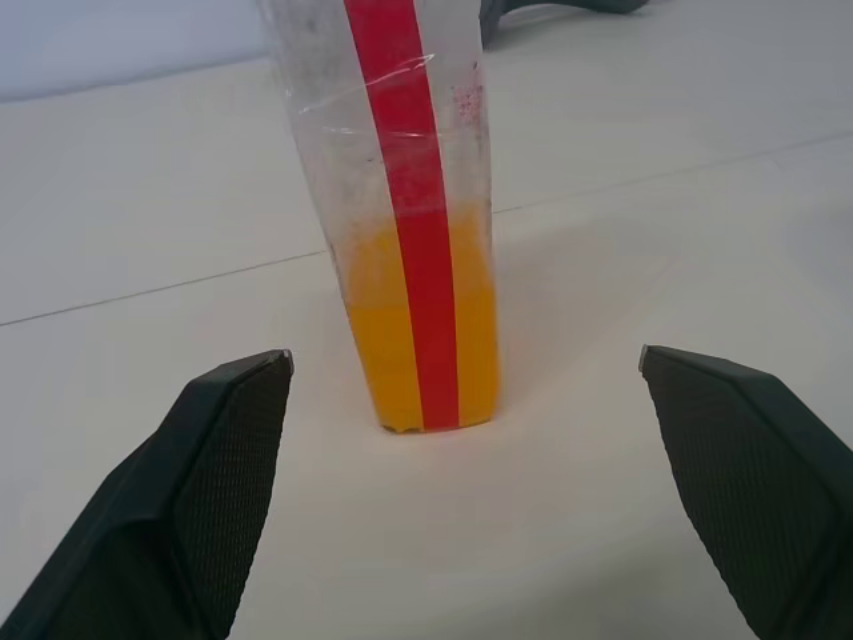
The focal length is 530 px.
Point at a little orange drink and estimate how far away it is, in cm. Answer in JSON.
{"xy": [383, 83], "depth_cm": 11.2}
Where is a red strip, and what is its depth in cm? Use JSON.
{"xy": [383, 26], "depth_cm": 10.5}
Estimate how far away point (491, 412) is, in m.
0.17
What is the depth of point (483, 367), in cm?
16.1
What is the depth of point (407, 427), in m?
0.17
